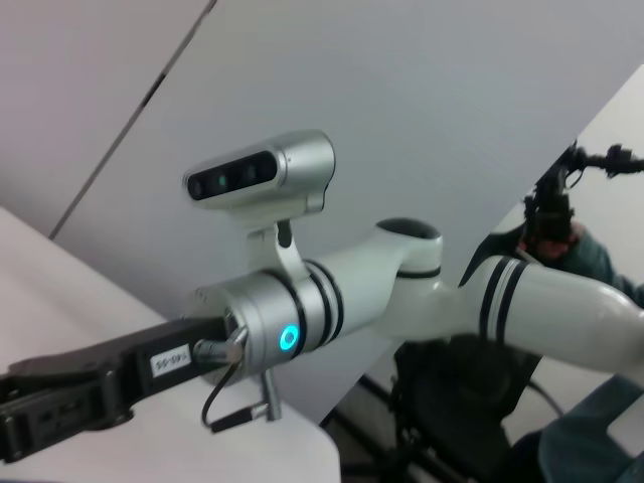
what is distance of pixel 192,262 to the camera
~0.694 m
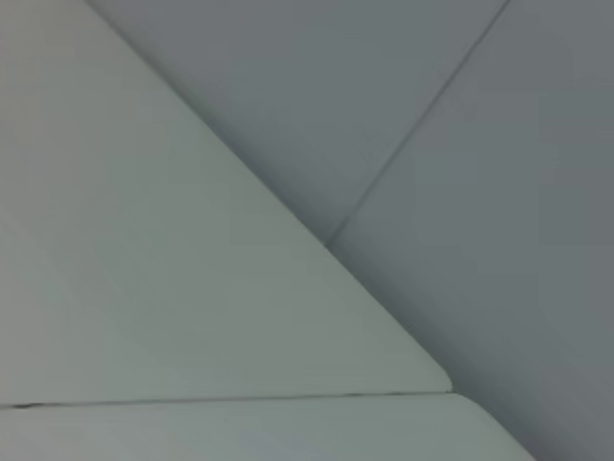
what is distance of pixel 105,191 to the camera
~0.811 m
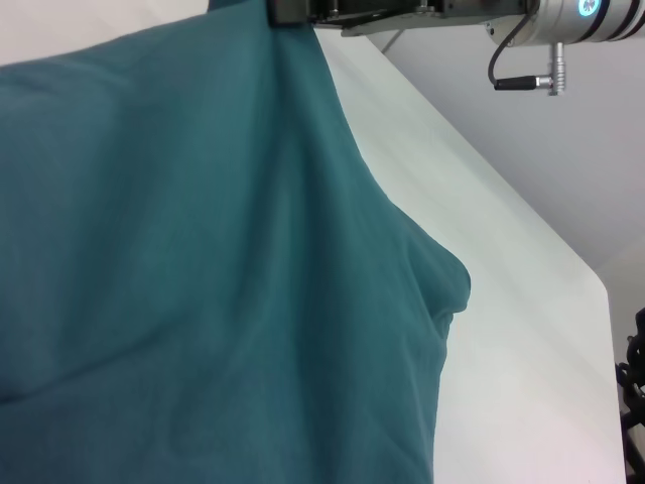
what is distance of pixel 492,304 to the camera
~0.465 m
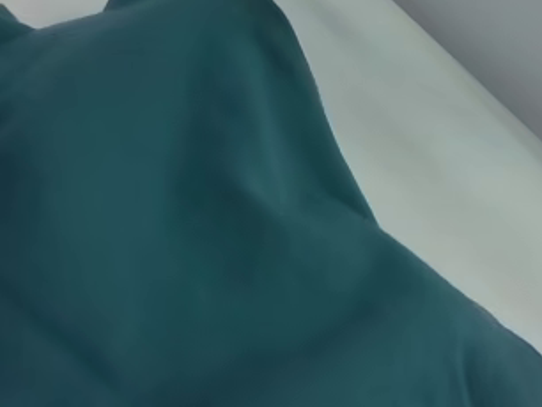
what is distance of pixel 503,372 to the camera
~0.317 m
